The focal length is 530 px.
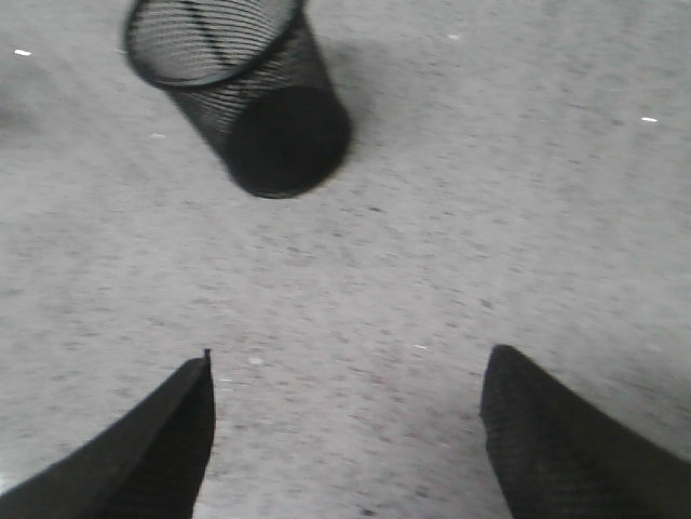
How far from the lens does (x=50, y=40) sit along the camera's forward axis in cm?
42.2

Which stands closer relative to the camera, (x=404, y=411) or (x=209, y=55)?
(x=404, y=411)

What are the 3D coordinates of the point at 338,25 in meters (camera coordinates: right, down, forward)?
(-0.008, -0.149, 0.356)

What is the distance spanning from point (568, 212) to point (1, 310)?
31.9cm

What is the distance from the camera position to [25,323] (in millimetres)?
303

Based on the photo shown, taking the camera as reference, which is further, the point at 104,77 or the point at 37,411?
the point at 104,77

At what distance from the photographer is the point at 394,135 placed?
304 millimetres

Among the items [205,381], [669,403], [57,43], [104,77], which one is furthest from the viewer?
[57,43]

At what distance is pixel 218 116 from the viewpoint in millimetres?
241

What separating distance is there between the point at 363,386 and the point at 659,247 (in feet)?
0.485

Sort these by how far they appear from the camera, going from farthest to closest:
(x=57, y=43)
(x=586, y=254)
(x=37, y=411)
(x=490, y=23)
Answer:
(x=57, y=43) → (x=490, y=23) → (x=37, y=411) → (x=586, y=254)

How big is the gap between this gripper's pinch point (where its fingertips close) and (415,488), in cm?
12.5

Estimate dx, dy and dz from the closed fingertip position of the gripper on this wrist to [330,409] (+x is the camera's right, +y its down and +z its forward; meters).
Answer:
(-0.009, 0.042, 0.125)

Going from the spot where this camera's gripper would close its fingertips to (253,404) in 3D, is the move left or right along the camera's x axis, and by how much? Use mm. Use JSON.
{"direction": "left", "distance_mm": 46}

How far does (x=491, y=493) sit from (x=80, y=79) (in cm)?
38.2

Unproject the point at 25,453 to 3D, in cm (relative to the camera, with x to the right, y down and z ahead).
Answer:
(-16.3, 10.3, 26.7)

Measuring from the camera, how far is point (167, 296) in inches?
11.41

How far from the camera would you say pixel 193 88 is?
220 millimetres

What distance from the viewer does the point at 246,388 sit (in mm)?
255

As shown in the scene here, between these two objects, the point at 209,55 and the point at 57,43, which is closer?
the point at 209,55

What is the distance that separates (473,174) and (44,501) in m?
0.248

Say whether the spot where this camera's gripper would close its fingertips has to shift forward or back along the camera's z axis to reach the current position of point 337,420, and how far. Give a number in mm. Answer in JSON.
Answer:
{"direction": "forward", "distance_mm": 122}

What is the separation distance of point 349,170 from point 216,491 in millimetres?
175

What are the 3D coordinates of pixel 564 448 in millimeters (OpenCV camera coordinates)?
(31, 29, 78)

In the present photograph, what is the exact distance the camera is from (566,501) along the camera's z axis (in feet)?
0.255

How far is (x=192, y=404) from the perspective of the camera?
97mm

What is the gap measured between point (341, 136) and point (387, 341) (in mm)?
120
